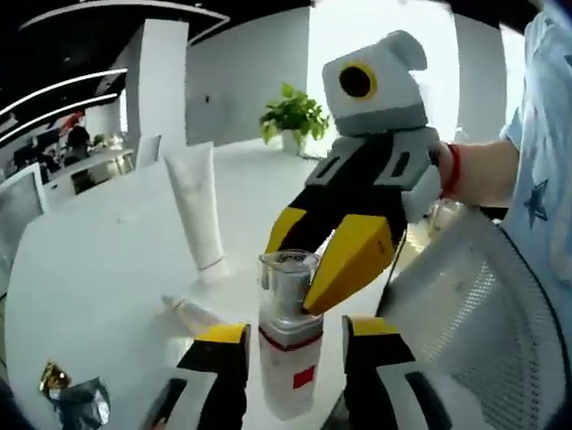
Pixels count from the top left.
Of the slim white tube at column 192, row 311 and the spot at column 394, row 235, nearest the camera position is the spot at column 394, row 235.
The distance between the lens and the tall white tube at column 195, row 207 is twenty-three centimetres.
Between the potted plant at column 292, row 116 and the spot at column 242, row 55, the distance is two hundred forty-nine centimetres.
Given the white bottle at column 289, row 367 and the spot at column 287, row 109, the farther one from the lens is the spot at column 287, row 109.
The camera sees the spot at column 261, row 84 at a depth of two hundred fifty-nine centimetres.
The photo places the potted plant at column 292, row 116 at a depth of one hundred two centimetres.
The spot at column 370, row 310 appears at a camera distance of twenty-four centimetres.
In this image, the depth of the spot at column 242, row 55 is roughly two hundred fifty centimetres.
